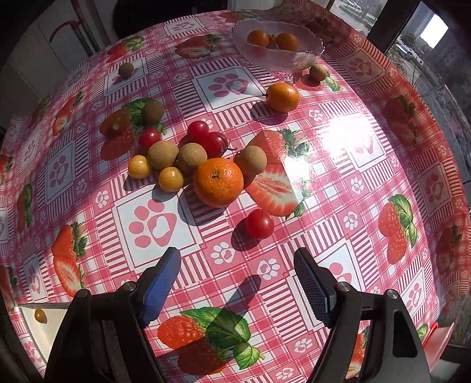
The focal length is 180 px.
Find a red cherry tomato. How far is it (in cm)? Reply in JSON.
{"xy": [260, 225], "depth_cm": 13.6}
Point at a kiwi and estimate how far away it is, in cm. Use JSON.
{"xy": [162, 153], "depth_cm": 14.1}
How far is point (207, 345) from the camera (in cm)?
12.6
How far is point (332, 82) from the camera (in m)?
0.203
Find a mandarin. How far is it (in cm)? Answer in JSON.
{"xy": [218, 180], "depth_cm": 12.8}
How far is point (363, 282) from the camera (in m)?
0.144
